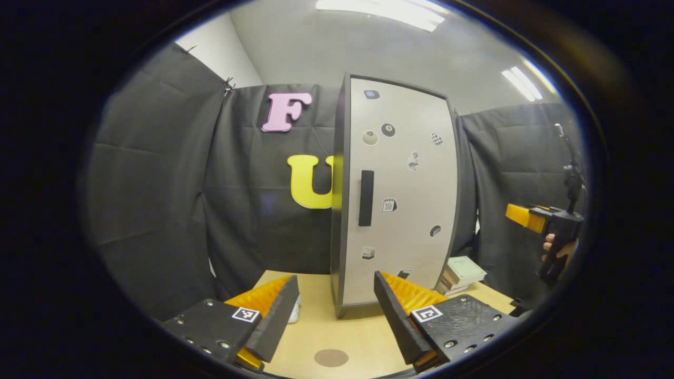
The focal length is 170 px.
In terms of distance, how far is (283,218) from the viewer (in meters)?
0.901

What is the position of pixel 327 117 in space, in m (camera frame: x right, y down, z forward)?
(-0.053, -0.536, 0.945)

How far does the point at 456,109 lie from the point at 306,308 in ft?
6.530

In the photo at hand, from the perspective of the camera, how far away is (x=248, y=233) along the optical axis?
87.3 centimetres

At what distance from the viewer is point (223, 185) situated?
2.765ft

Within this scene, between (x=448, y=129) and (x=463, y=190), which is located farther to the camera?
(x=463, y=190)

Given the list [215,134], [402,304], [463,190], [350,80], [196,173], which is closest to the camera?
[402,304]

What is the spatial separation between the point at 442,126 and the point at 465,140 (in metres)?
0.884

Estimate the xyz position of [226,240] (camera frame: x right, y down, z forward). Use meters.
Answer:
(-0.668, 0.327, 0.836)

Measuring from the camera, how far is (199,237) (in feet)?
2.334

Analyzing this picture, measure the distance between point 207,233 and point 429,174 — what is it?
119.3 cm

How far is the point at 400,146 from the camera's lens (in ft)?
1.399

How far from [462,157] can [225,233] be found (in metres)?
1.719

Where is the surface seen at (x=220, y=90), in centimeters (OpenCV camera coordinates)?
(-84.1, -84.8, 77.8)

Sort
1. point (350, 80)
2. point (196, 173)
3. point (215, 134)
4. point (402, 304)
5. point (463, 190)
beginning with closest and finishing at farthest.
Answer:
point (402, 304) → point (350, 80) → point (196, 173) → point (215, 134) → point (463, 190)

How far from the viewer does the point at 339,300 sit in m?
0.441

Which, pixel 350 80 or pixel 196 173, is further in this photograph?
pixel 196 173

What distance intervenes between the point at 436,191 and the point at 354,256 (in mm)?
323

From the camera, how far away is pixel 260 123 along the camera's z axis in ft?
2.984

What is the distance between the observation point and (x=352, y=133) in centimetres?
41.4

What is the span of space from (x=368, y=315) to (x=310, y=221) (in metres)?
0.634

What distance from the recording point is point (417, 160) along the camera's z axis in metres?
0.432

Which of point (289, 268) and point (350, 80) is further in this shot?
point (289, 268)
